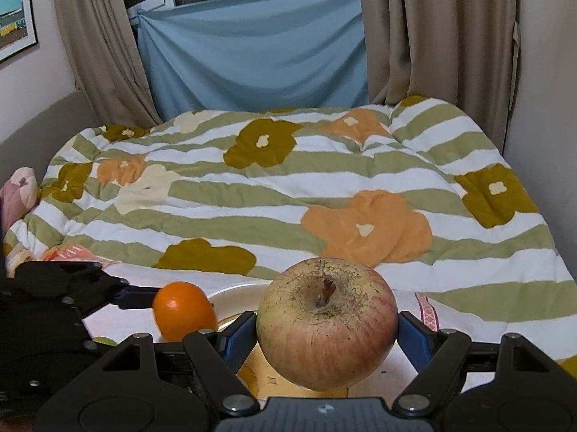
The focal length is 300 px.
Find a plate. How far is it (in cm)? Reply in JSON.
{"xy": [261, 379], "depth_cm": 24.6}
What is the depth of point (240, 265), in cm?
59.1
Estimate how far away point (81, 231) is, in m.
0.763
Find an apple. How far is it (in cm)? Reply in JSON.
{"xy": [328, 316], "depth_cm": 11.9}
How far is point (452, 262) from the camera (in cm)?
54.2
